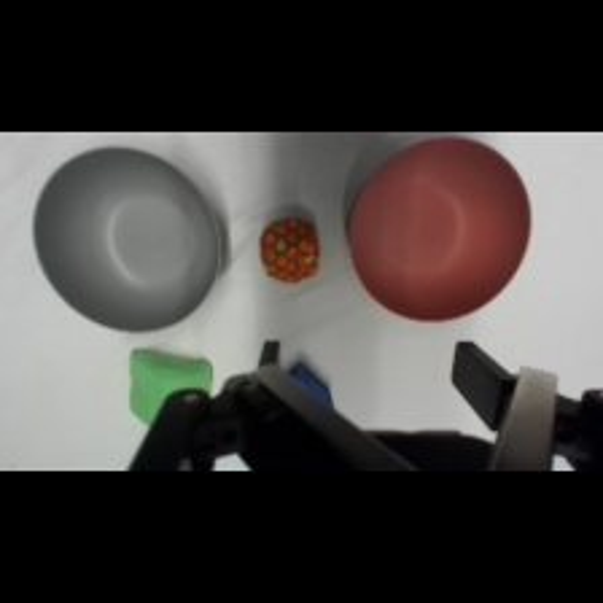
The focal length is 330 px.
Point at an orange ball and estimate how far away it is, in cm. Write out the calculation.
Pixel: (289, 249)
Endpoints: (289, 219), (289, 281)
Size in pixels = 281 - 219 = 62 px
True size: about 6.3 cm
Distance = focal length * true size / size in pixels = 330 * 6.3 / 62 = 33.5 cm
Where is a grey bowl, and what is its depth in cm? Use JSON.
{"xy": [125, 238], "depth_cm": 36.3}
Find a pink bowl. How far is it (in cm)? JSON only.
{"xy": [437, 227], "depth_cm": 36.5}
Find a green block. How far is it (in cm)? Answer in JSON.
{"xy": [168, 378], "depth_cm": 36.3}
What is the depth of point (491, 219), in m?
0.339
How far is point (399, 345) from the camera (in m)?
0.405
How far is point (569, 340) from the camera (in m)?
0.408
